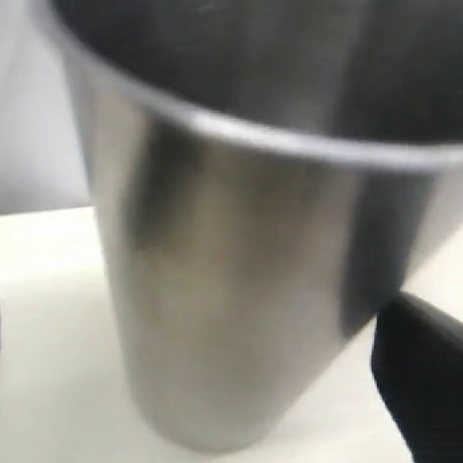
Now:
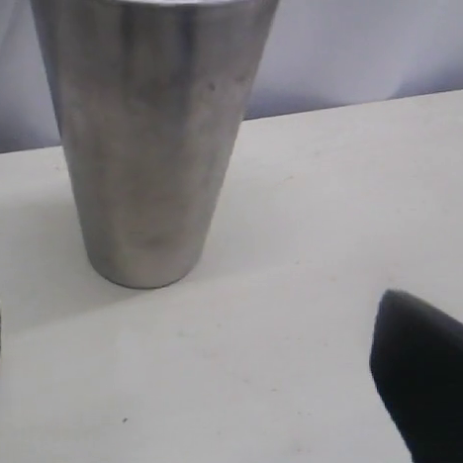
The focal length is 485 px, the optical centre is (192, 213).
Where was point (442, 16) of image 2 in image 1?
out of view
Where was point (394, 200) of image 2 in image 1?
out of view
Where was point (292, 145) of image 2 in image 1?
hidden
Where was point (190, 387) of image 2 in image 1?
out of view
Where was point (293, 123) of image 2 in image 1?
hidden
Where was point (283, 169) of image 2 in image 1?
hidden
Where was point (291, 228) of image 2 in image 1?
hidden
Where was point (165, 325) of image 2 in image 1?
out of view
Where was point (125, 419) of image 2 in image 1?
out of view
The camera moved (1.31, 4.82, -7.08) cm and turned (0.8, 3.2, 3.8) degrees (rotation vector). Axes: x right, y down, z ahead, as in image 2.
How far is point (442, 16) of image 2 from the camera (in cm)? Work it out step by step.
In image 1: out of view, so can't triangulate
Depth by eye ≈ 35.7 cm
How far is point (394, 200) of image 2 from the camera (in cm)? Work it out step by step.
In image 1: out of view, so can't triangulate
Depth by eye ≈ 29.7 cm
